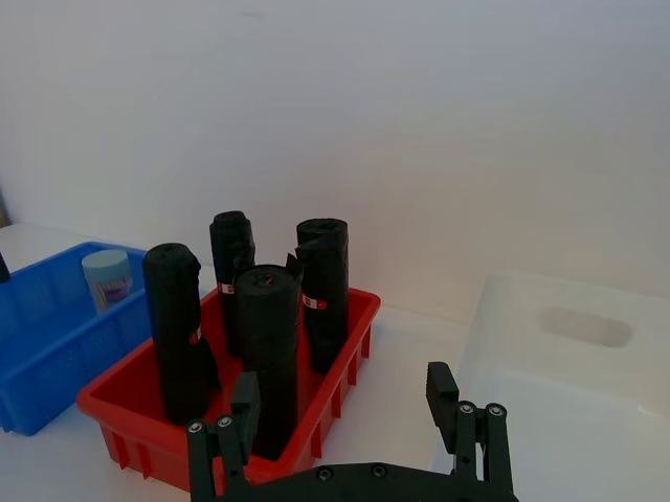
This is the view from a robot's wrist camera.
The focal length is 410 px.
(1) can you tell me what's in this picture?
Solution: a black gripper reaches toward a red bin holding four black rolls, with a blue bin containing a small lidded container on the left and a white bin on the right.
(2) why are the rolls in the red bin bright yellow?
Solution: they're not yellow, they're black
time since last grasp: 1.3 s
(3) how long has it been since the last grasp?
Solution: 1.3 s
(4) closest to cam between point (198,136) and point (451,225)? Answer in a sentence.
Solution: Of point (198,136) and point (451,225), the one in front from the camera's view is point (451,225).
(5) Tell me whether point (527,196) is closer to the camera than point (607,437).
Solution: No.
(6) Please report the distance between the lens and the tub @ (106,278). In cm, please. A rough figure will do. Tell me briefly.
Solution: The tub @ (106,278) appears at a camera distance of 48 cm.
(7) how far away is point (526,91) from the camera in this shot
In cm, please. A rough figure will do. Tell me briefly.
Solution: The scene depth at point (526,91) is 40 cm.
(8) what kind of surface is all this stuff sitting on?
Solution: a plain white surface
